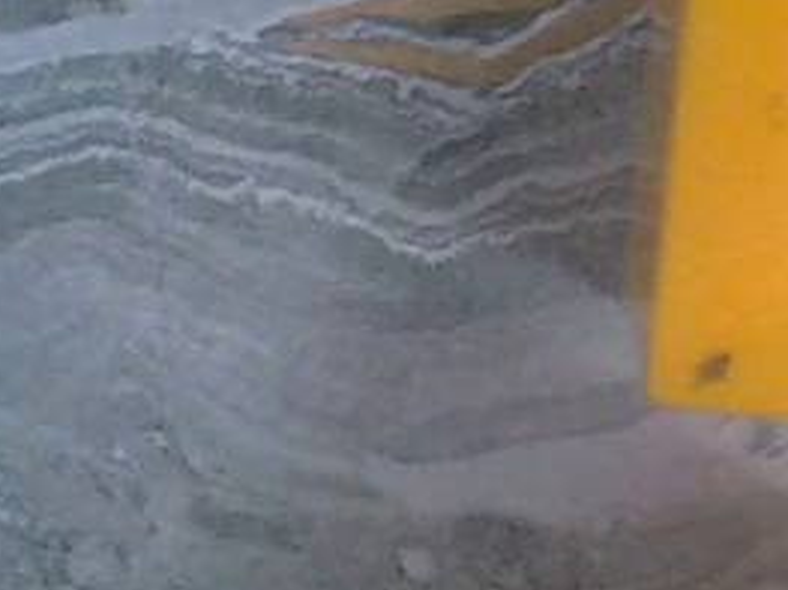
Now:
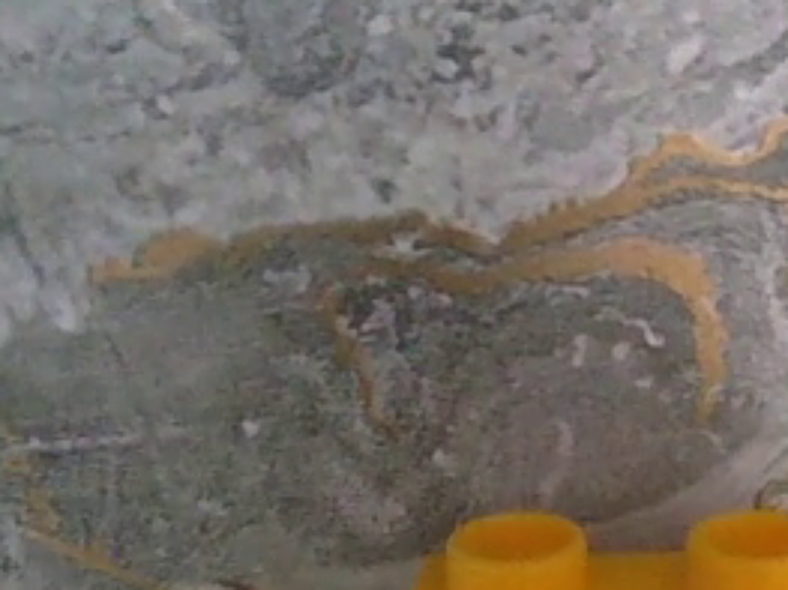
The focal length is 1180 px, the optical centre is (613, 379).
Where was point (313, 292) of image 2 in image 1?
out of view
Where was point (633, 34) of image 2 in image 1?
out of view
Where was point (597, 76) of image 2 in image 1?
out of view
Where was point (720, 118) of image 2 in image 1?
out of view
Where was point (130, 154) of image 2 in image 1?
out of view
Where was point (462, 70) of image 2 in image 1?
out of view
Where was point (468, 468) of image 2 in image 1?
out of view
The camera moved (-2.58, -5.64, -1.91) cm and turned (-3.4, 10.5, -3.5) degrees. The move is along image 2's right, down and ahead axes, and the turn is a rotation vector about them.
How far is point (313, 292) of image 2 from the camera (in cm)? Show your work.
Match in image 1: out of view, so can't triangulate
Estimated depth ≈ 8.1 cm
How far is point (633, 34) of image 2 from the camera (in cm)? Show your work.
Match in image 1: out of view, so can't triangulate
Estimated depth ≈ 8.0 cm
